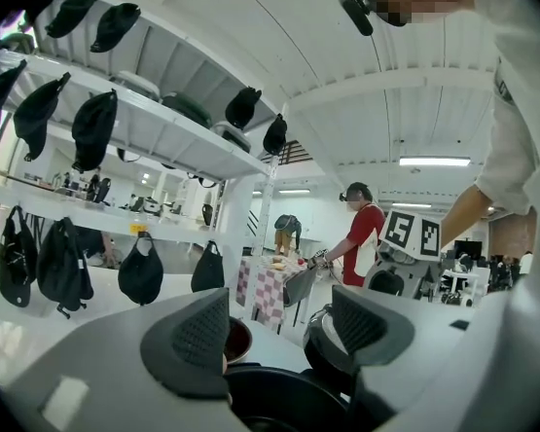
**Question:** Tell me how far into the scene point <209, 320> sits, measured from the camera. Tell me briefly.
**Answer:** Maybe 7 centimetres.

**Question:** Is point <382, 233> or point <304, 101> the nearer one? Answer in a sentence.
**Answer:** Point <382, 233> is closest.

**Question:** What is the distance between the camera and point <392, 259>? Tell me briefly.
**Answer:** Somewhere near 20 centimetres.

